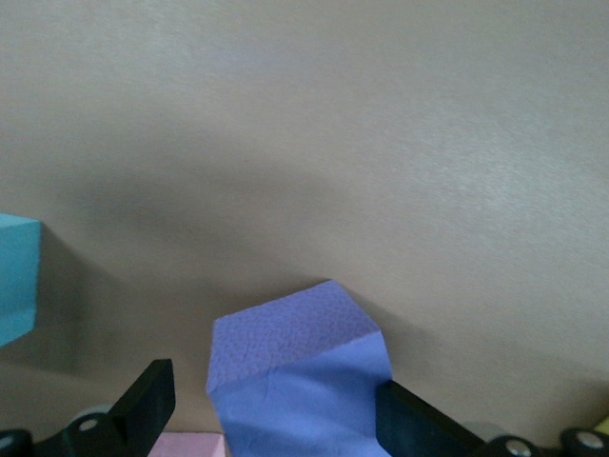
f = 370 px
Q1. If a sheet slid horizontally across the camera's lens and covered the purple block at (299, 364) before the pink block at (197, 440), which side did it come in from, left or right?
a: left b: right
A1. b: right

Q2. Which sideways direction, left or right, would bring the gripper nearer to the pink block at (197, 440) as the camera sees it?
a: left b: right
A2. a: left

